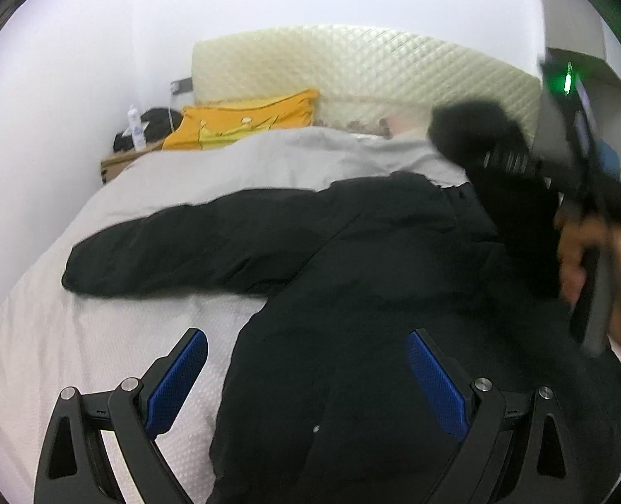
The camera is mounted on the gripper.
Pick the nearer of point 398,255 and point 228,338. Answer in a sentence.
Measured from the camera, the closer of point 398,255 and point 228,338 is point 228,338.

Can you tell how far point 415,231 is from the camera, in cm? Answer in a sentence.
Judging by eye, point 415,231 is 36.0 centimetres from the camera.

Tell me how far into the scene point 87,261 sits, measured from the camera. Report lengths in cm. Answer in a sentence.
The camera sees point 87,261 at a depth of 31.9 centimetres.

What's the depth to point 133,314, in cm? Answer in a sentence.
Looking through the camera, point 133,314 is about 27.9 centimetres away.

